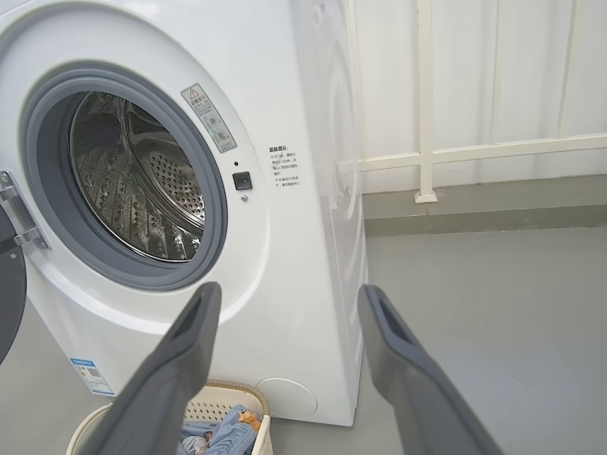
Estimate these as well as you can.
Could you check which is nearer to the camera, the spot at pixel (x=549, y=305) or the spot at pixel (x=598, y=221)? I'd say the spot at pixel (x=549, y=305).
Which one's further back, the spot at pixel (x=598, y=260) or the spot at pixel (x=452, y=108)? The spot at pixel (x=452, y=108), I'd say.
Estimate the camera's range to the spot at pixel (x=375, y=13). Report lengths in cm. Close to 101.2 centimeters.
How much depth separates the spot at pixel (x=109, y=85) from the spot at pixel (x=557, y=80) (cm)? 61.1 centimeters farther.
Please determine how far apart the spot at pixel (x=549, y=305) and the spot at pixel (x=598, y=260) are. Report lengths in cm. Just about 23.9 centimeters.
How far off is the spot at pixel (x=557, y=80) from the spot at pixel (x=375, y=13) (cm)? Looks like 53.7 centimeters.
